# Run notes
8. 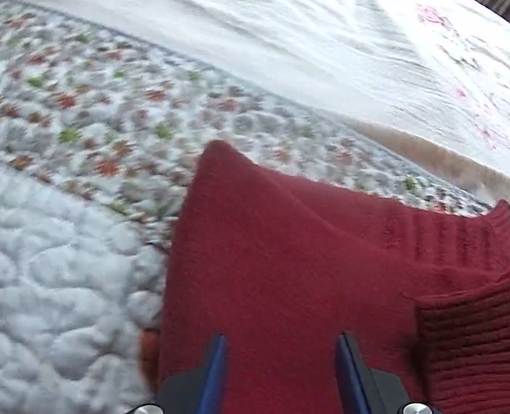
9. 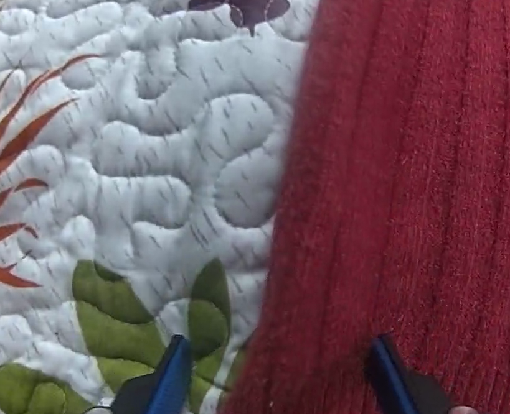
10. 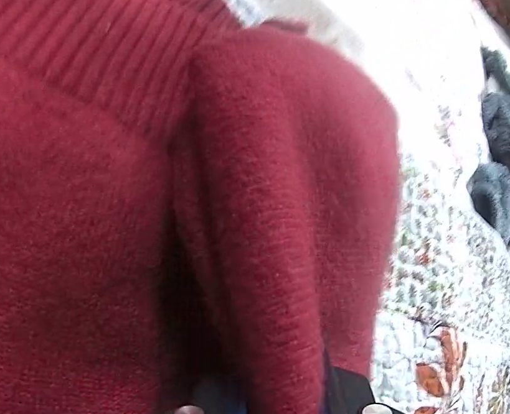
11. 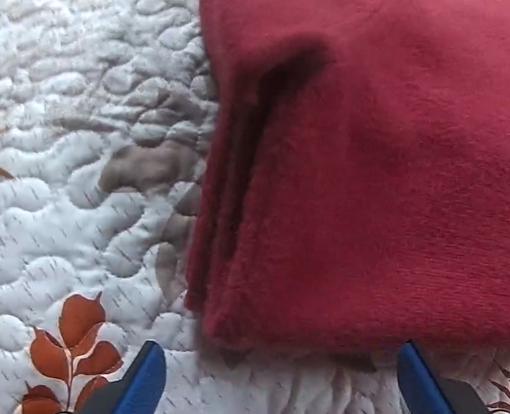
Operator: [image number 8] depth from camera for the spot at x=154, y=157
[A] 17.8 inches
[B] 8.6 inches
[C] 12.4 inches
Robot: B
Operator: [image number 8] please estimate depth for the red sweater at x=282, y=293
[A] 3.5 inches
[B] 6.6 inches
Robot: B
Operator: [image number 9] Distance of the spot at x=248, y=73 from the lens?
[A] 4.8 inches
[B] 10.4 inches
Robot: A
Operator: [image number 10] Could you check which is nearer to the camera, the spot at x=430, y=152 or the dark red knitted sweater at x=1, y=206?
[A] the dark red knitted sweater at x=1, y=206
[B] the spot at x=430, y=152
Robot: A
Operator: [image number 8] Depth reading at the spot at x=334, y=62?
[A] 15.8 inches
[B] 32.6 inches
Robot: A
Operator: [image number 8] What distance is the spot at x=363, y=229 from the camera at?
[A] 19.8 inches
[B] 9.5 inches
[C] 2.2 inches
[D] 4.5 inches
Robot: B
